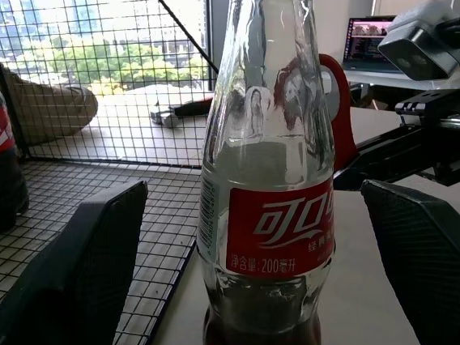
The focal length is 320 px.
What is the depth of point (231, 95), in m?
0.111
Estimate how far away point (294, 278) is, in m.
0.116
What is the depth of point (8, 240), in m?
0.246
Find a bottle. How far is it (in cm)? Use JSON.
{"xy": [266, 185], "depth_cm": 10.7}
